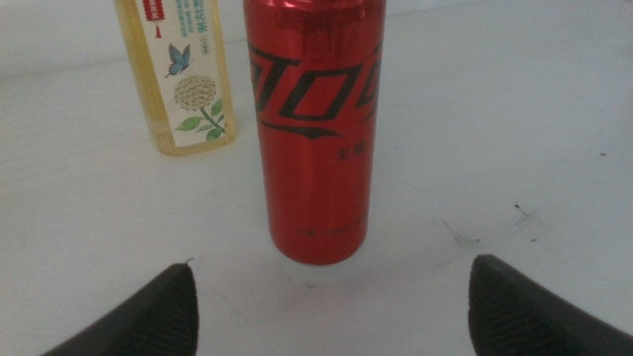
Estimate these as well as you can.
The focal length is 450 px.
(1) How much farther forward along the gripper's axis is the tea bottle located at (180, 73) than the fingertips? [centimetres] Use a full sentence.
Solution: The along-axis distance from the fingertips to the tea bottle located at (180, 73) works out to 19.8cm.
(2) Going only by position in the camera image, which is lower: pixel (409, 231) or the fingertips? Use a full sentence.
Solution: The fingertips are lower in the camera image.
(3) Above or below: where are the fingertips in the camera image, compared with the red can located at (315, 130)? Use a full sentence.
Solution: The fingertips appear below the red can located at (315, 130) in the camera image.
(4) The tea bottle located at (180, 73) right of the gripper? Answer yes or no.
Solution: No.
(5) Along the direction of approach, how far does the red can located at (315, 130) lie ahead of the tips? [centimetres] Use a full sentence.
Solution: Moving straight along its axis, the tool tip reaches the level of the red can located at (315, 130) after 8.1cm.
